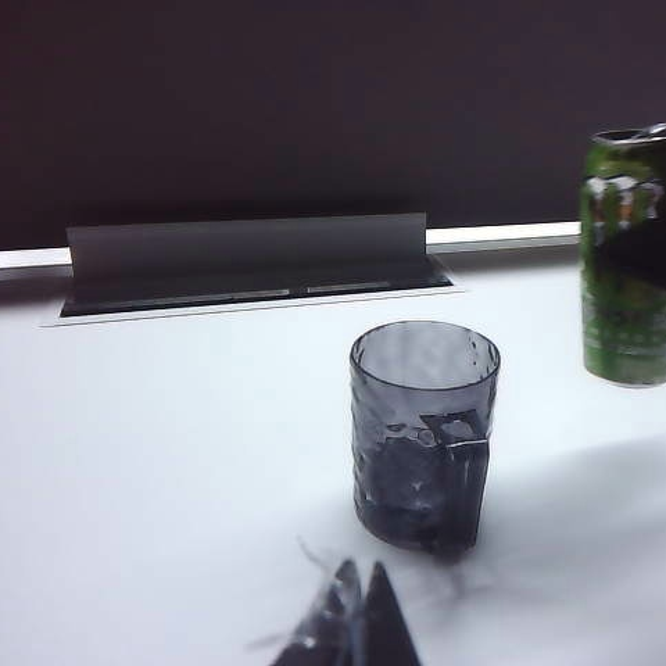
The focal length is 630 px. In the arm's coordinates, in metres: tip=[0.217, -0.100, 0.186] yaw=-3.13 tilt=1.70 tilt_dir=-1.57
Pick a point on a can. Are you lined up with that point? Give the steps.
Can: at (641, 176)
Where the gripper would land if lowered straight down: below the image
Gap right in the image ≈ 0.121 m
Gap up in the image ≈ 0.257 m
Image right, in the arm's axes = (cos(yaw), sin(yaw)) = (cos(-3.13), sin(-3.13)) = (-1.000, -0.012)
Image up, in the arm's axes = (-sin(yaw), cos(yaw)) = (0.012, -1.000)
Move = gap right · image right + gap up · image up = 0.121 · (-1.000, -0.012) + 0.257 · (0.012, -1.000) = (-0.118, -0.258) m
Goal = tip + move = (0.217, -0.100) + (-0.118, -0.258) = (0.099, -0.358) m
Length of the move = √((-0.118)² + (-0.258)²) = 0.284 m
Lined up (within 0.02 m)? 0.284 ≥ 0.02, so no
